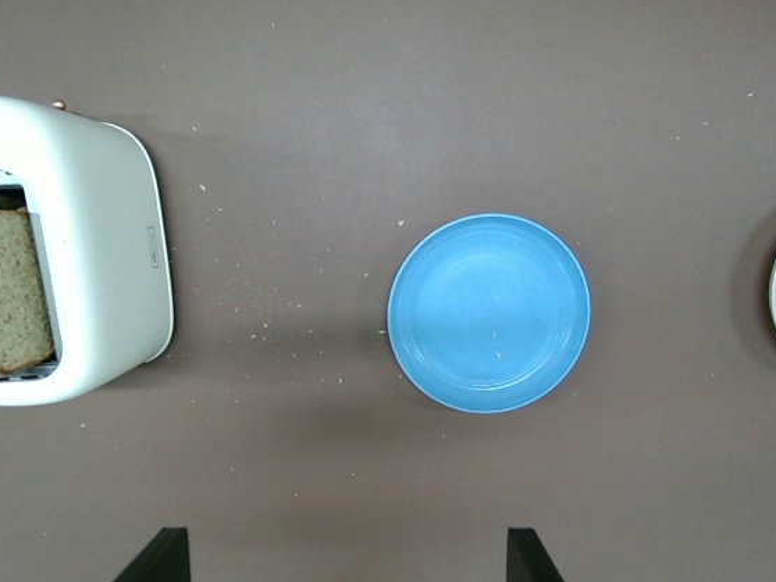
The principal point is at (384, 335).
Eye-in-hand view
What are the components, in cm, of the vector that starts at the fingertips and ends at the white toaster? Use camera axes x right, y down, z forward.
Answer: (-24.5, -18.7, 19.7)
